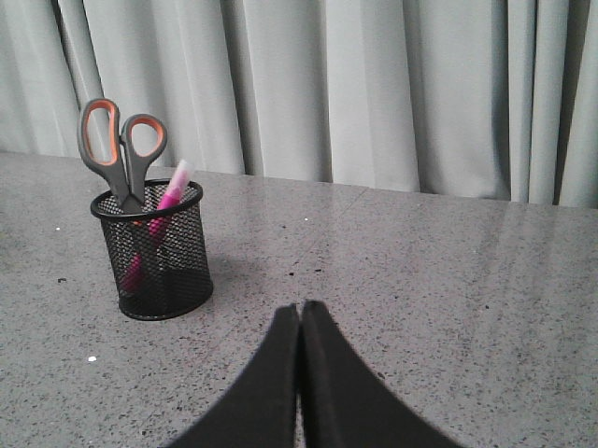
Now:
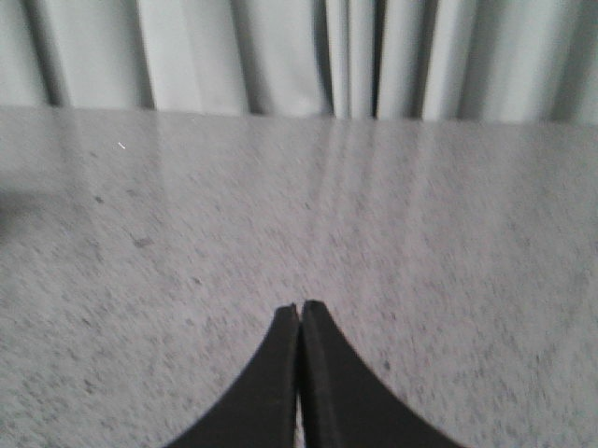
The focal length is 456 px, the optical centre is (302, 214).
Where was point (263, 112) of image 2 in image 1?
[434, 190]
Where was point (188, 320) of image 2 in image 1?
hidden
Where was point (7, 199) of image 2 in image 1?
[219, 263]
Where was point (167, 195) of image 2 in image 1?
[347, 274]
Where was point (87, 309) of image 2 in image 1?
hidden
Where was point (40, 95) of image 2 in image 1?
[239, 164]
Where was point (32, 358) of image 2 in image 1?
hidden
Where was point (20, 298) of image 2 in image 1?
[233, 360]
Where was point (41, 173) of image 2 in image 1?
[243, 240]
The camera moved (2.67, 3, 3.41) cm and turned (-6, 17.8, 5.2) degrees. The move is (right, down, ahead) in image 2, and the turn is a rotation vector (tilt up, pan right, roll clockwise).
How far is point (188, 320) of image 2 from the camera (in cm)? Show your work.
In image 1: hidden, so can't triangulate
Depth by eye: about 25.3 cm
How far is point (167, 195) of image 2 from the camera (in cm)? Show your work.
In image 1: (347, 274)
Lens distortion: small
With the camera's turn undone = (347, 274) rotated by (6, -17.8, -5.2) degrees = (207, 228)
Parallax in x = 207 - 167 = 40 px
Pixels from centre = 207 - 302 = -95 px
Depth = (focal length * move right - pixels from centre * move ahead) / parallax = (456 * 2.67 - (-95) * 3.41) / 40 = (1217.52 - (-323.95)) / 40 = 1541.47 / 40 = 38.5 cm
